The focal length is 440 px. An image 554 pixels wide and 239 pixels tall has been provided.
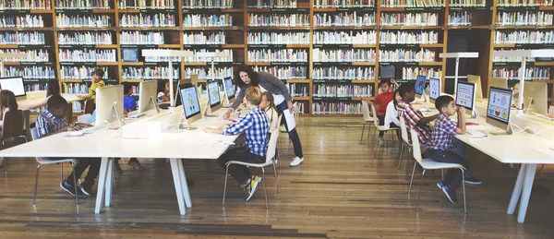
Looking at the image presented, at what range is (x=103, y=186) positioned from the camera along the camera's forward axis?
3541 mm

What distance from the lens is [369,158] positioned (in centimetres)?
547

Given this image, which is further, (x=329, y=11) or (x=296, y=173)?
(x=329, y=11)

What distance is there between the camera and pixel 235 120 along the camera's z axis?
477 centimetres

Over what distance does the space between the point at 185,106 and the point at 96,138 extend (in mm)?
799

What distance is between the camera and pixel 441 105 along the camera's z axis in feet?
12.6

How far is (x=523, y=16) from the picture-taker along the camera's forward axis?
837 centimetres

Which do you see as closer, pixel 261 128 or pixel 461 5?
pixel 261 128

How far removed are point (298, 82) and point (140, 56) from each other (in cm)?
332

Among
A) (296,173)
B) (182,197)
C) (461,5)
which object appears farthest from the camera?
(461,5)

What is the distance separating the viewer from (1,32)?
9.13 meters

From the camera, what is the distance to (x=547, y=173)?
473 cm

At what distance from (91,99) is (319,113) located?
4.59 metres

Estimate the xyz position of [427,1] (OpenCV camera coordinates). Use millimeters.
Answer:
(2944, -2305, 8531)

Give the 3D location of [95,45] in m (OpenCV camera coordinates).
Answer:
(-3.74, -1.52, 9.02)

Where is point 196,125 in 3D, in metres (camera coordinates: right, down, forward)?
(-0.82, 0.06, 4.44)

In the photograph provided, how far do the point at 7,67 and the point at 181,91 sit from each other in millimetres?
7293

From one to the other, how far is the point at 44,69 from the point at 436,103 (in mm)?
8301

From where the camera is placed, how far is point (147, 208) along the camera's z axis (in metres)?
3.67

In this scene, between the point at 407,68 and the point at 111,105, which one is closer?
the point at 111,105

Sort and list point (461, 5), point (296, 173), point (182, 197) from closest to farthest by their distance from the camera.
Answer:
point (182, 197)
point (296, 173)
point (461, 5)

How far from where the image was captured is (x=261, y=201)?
12.6ft

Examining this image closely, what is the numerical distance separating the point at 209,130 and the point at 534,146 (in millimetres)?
2655
